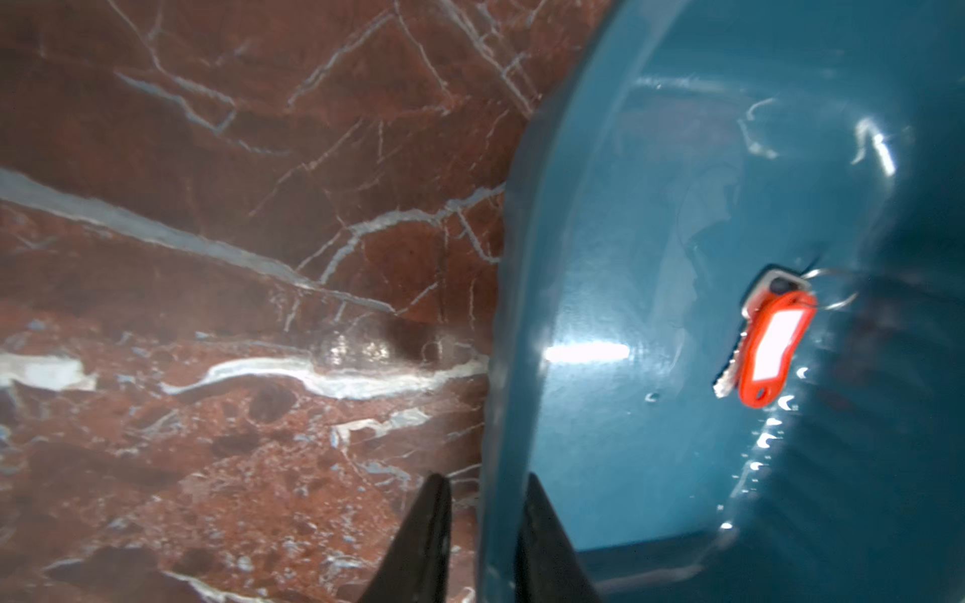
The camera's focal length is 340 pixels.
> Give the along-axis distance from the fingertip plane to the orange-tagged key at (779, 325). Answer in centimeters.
5.2
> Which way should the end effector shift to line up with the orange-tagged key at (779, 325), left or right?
right
